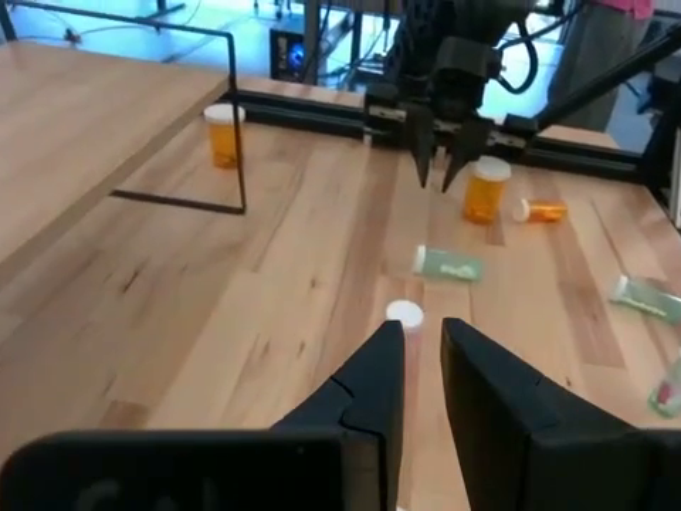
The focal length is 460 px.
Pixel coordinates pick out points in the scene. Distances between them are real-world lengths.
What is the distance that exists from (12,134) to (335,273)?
0.841ft

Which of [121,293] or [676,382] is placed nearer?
[676,382]

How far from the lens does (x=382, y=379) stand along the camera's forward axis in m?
0.073

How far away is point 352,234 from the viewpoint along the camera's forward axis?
48.6cm

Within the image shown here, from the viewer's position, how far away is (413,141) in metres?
0.481

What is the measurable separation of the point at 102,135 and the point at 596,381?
15.80 inches

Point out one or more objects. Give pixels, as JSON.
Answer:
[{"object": "white-capped bottle", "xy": [403, 315]}]

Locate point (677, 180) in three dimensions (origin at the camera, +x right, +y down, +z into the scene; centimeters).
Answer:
(44.4, -9.9, 56.6)

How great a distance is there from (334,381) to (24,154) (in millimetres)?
279

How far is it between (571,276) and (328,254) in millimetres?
251

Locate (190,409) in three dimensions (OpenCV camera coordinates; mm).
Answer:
(-100, 103, 316)

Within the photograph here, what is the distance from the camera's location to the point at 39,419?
305 millimetres

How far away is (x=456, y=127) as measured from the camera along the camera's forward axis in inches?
18.97

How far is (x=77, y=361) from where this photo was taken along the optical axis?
0.342 meters

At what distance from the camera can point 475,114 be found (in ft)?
1.540

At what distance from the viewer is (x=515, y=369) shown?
0.075 metres

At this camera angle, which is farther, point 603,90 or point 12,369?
point 603,90

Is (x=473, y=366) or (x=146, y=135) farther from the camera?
(x=146, y=135)
